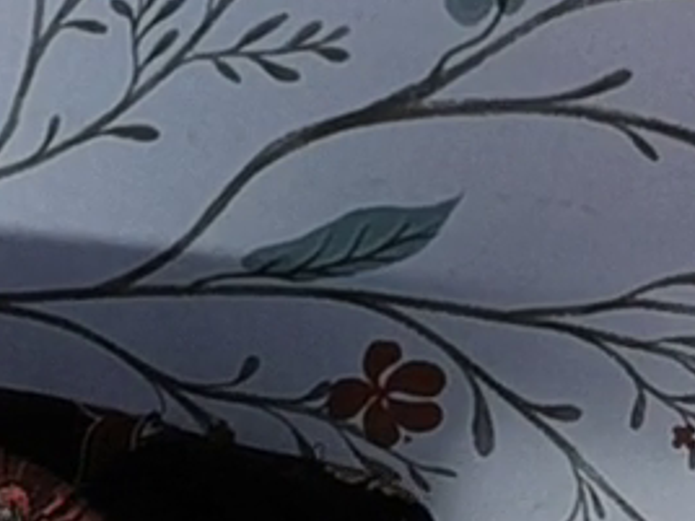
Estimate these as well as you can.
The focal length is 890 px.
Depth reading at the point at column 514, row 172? That's 11.5 cm.
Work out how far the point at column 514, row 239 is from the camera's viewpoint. Approximately 11.7 cm.
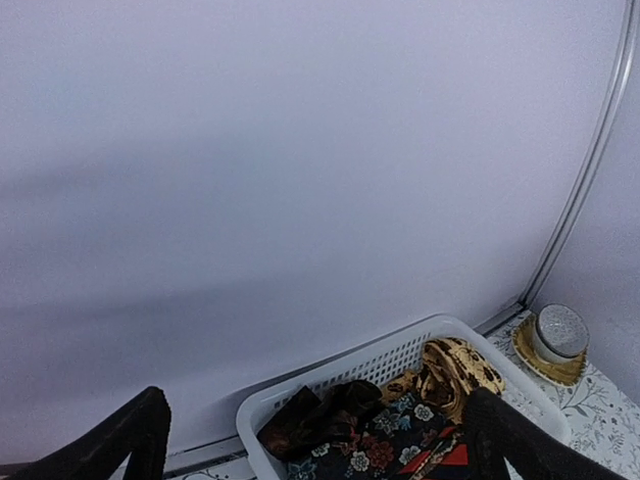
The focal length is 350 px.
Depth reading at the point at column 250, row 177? That's 22.8 cm.
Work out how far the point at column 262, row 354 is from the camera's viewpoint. Approximately 33.4 cm.
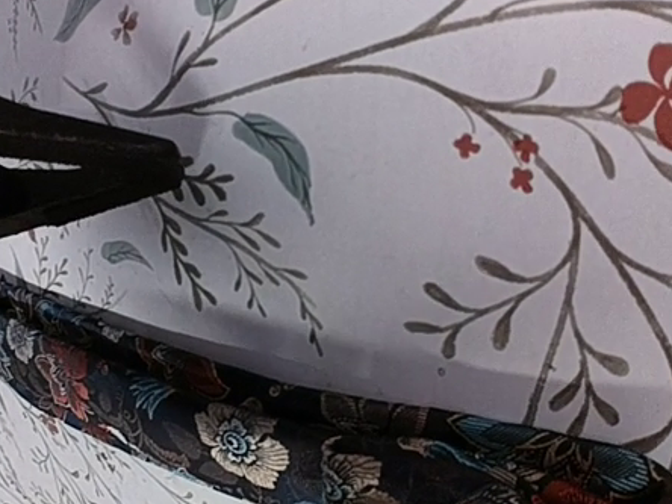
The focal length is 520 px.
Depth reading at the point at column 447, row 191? That's 8.6 cm.
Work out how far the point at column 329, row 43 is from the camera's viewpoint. Approximately 9.2 cm.
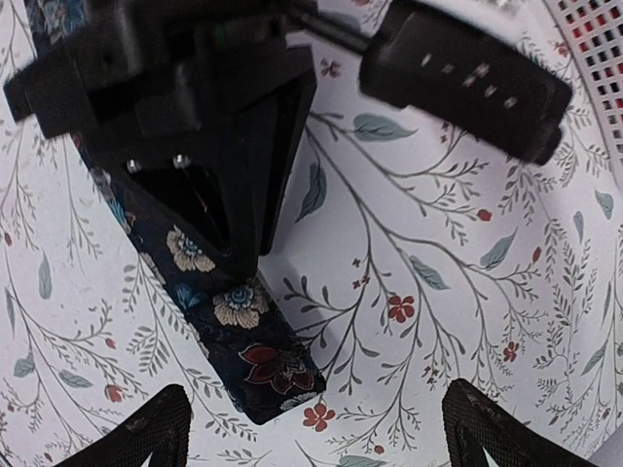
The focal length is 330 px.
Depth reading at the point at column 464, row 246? That's 16.5 cm.
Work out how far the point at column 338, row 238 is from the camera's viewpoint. Approximately 15.6 cm.
